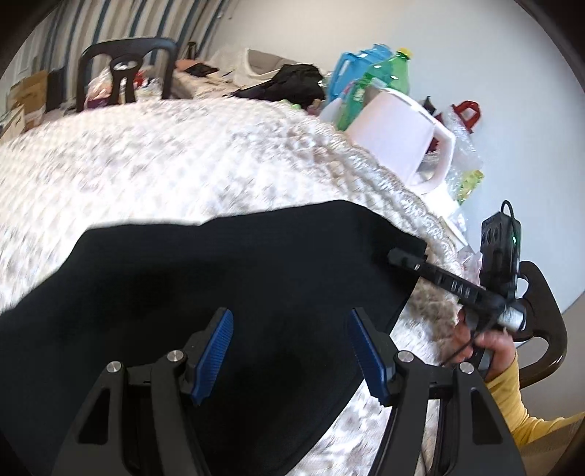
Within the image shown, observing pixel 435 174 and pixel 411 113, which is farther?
pixel 435 174

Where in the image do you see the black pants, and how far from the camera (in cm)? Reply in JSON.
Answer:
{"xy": [205, 293], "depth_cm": 14.9}

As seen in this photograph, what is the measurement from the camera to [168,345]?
115 millimetres

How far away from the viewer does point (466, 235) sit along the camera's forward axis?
0.389m

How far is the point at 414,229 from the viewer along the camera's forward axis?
0.311 metres

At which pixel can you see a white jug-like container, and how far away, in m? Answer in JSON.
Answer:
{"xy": [399, 136], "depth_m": 0.284}

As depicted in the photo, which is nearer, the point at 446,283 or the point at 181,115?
the point at 446,283

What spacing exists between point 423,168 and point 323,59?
80.75 inches

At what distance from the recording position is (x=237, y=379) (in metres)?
0.126

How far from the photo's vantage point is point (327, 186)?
0.348m

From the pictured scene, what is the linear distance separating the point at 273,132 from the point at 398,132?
0.226 meters

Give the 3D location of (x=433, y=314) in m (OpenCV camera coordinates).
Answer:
(0.199, 0.086, 0.255)

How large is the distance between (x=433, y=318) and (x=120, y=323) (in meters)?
0.338

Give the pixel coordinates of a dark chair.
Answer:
(124,70)

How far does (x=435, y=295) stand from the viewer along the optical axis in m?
0.279

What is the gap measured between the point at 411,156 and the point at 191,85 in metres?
2.363

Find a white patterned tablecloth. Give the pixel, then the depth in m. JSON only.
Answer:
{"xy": [165, 161], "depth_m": 0.242}

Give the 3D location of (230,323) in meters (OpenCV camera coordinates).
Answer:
(-0.030, 0.037, 0.111)

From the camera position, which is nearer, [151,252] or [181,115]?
[151,252]

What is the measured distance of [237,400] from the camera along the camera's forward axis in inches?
4.58

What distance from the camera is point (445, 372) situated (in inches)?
2.50
